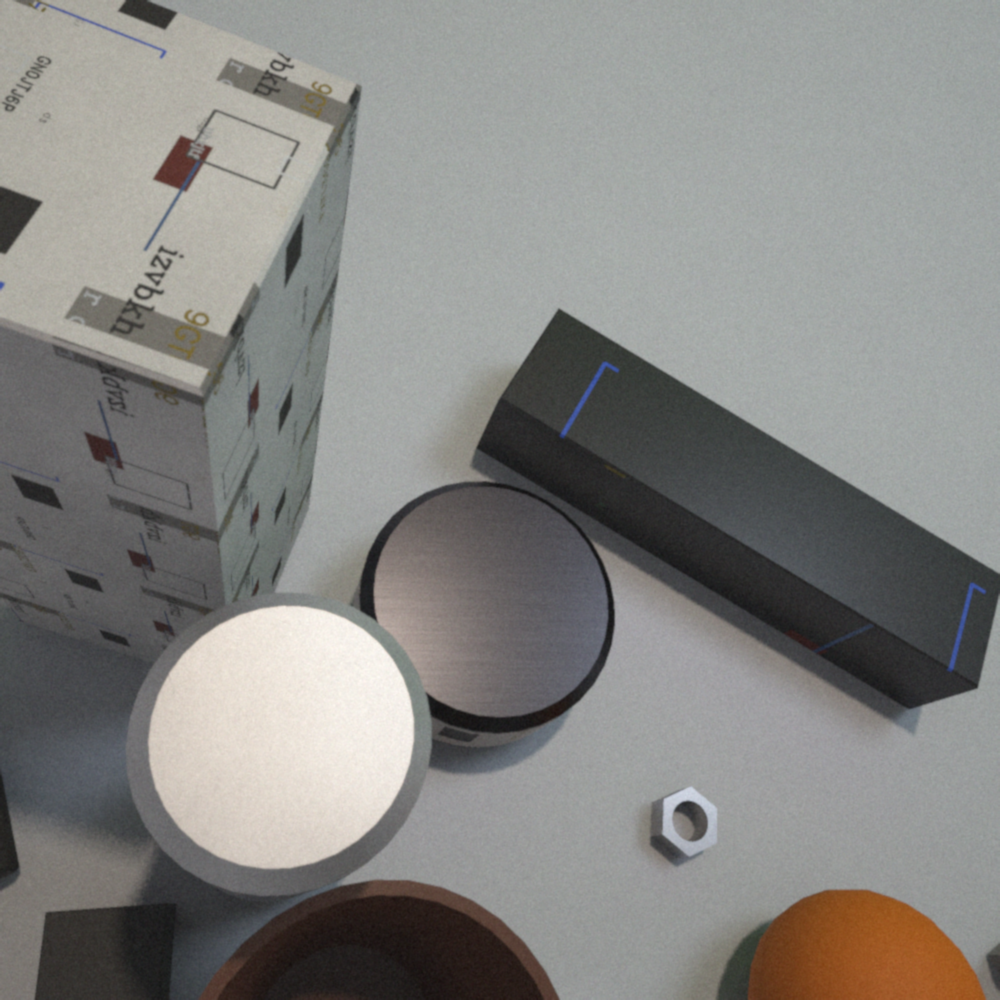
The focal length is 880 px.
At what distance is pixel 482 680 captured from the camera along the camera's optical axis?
267mm

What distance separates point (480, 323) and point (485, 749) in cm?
17.4

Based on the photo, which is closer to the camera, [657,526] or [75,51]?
[75,51]

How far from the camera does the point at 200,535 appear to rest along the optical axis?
0.17 m

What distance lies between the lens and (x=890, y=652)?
315mm

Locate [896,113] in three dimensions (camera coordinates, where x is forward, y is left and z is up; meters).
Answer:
(0.501, -0.227, 0.221)

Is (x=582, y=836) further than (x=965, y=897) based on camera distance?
No

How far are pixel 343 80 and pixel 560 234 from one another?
0.26m

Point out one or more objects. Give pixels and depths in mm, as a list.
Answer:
- box (745, 515): 312 mm

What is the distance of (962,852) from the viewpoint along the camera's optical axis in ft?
1.05

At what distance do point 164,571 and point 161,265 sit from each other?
0.09 m

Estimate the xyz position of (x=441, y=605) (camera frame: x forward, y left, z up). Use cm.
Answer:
(27.4, 1.8, -3.3)

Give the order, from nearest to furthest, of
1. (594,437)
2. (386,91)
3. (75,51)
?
(75,51), (594,437), (386,91)

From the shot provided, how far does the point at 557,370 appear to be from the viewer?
318 millimetres

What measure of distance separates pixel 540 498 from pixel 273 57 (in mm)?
178

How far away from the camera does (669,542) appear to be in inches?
12.90

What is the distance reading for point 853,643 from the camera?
0.32 metres

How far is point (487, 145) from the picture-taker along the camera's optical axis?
0.41 metres
